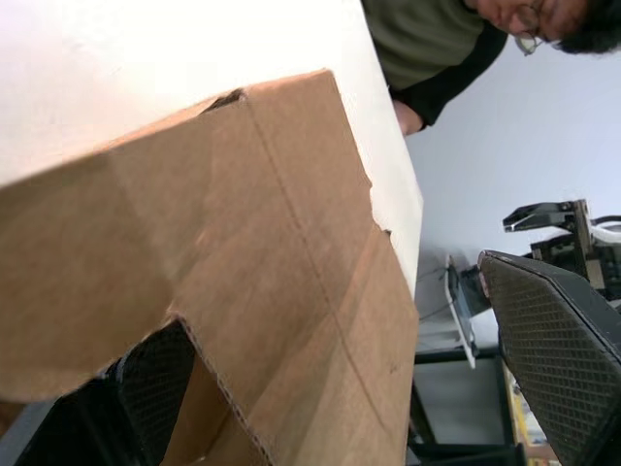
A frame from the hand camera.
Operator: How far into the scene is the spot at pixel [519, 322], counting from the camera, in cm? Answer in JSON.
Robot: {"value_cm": 8.2}
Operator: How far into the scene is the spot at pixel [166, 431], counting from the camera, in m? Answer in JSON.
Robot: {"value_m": 0.072}
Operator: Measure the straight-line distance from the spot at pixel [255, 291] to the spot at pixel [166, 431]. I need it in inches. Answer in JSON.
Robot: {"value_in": 1.2}
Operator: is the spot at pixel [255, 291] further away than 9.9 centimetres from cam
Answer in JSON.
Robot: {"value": false}
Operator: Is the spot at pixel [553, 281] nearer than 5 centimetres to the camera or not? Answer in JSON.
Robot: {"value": false}
